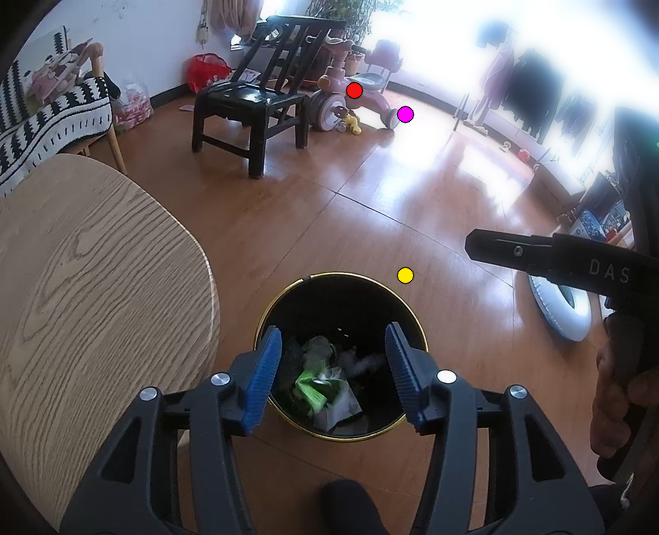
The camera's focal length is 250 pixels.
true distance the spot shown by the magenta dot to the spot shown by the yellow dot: 175.3 centimeters.
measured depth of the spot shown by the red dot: 111.8 centimeters.
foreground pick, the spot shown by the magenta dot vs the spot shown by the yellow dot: The spot shown by the yellow dot.
